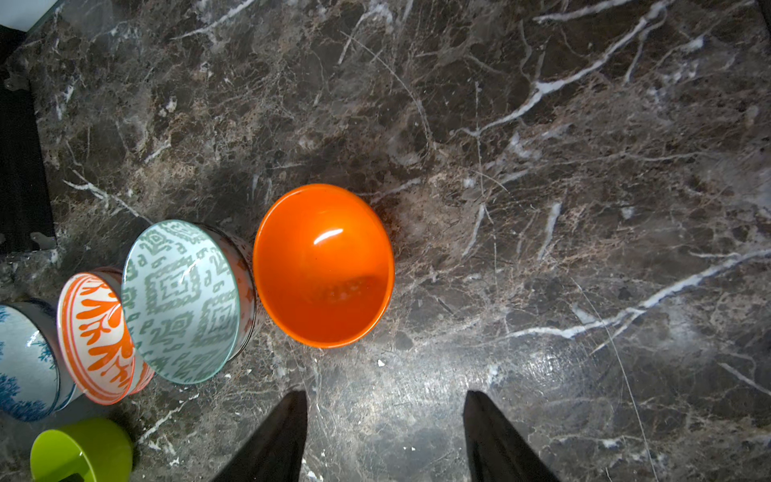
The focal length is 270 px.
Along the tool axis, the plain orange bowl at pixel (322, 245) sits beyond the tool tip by 150 millimetres.
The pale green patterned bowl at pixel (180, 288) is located 246 millimetres from the end effector's fingertips.
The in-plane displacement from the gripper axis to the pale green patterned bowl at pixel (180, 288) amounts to 190 millimetres left and 57 millimetres down.
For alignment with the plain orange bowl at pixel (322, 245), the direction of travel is left.
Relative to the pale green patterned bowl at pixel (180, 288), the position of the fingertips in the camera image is lower.
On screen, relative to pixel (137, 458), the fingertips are higher.
